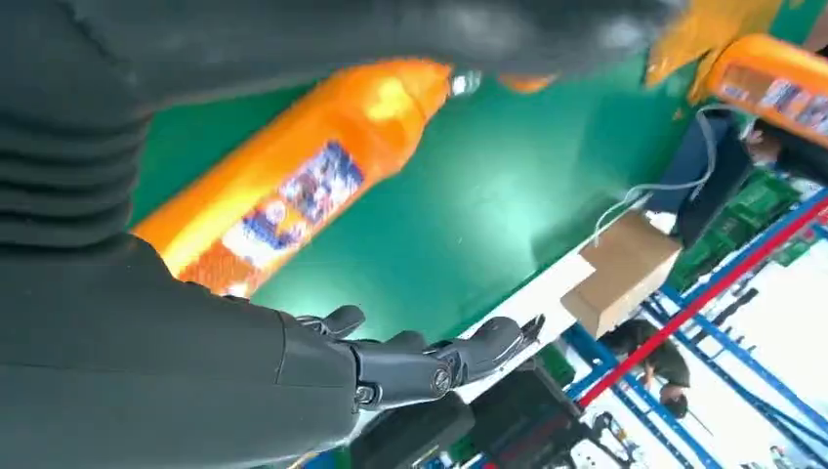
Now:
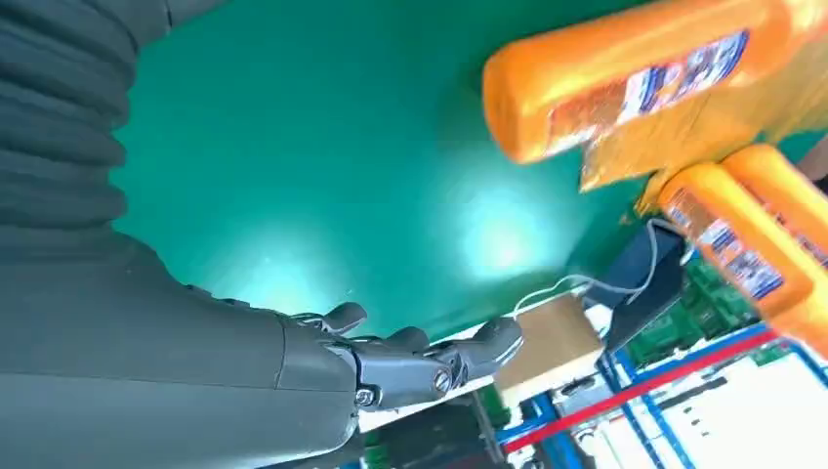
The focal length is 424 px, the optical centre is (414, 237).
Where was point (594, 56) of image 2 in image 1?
out of view
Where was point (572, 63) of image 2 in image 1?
out of view
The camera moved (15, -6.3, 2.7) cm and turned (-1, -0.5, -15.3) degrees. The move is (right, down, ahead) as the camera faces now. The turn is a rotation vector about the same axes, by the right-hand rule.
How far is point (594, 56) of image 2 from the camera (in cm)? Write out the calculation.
Same point in image 1: out of view, so can't triangulate
Estimated depth ≈ 28.2 cm
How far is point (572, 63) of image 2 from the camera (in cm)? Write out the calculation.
Same point in image 1: out of view, so can't triangulate
Estimated depth ≈ 28.1 cm
